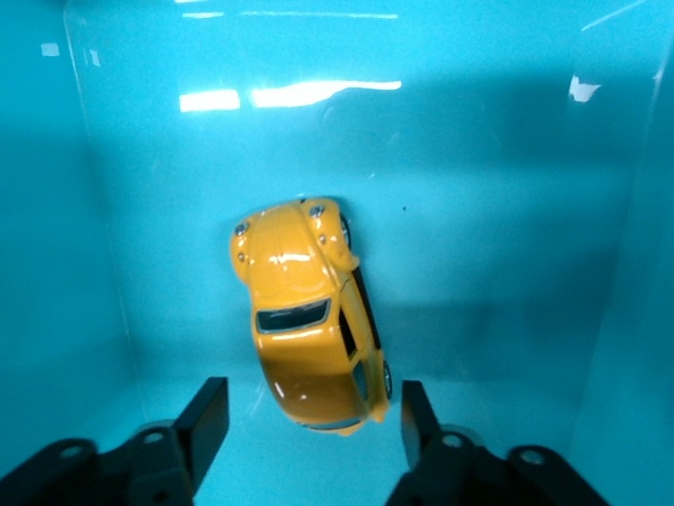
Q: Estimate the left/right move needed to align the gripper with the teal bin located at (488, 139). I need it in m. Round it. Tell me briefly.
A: 0.06 meters to the right, more or less.
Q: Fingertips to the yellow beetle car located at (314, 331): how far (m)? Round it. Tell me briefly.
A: Looks like 0.04 meters.
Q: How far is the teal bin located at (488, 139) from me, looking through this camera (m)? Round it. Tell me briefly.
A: It's roughly 0.14 meters from the lens.
